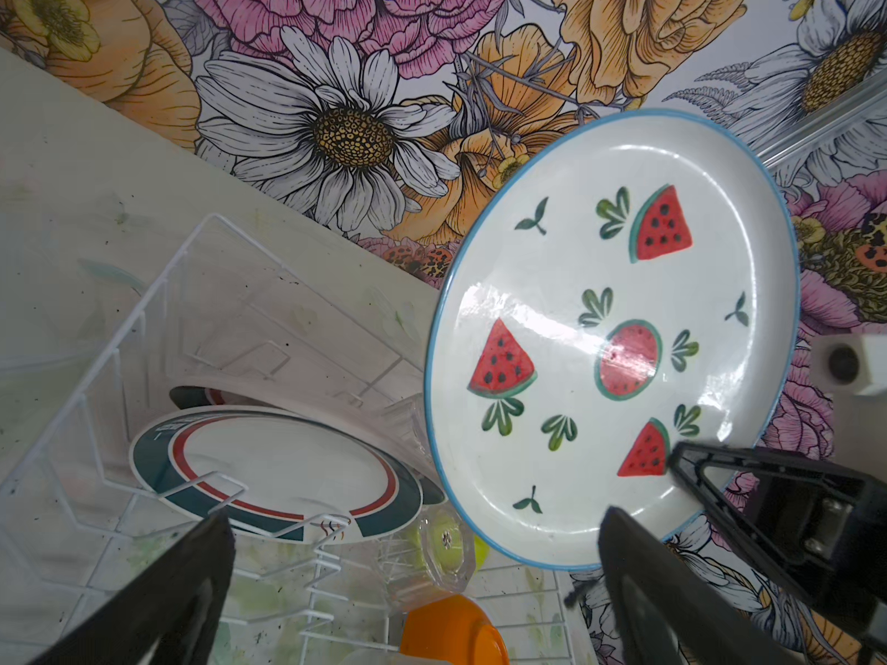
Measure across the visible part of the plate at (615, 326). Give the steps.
Actual size ≈ 20.8 cm
Opposite edges: (460, 513), (758, 163)
Size in pixels = sqrt((758 - 460)^2 + (513 - 163)^2) = 460 px
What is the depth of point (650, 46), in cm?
48.2
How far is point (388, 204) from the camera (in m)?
0.597
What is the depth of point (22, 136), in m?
0.309
